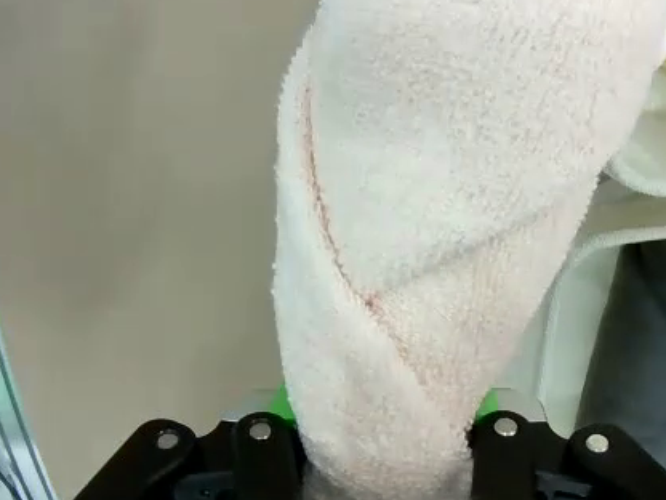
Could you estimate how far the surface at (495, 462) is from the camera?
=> About 10cm
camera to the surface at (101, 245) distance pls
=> About 34cm
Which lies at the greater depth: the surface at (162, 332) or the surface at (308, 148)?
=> The surface at (162, 332)
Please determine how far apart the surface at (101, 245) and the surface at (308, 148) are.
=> About 27cm
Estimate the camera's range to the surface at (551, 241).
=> About 10cm
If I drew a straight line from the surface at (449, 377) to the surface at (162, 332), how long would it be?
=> About 30cm
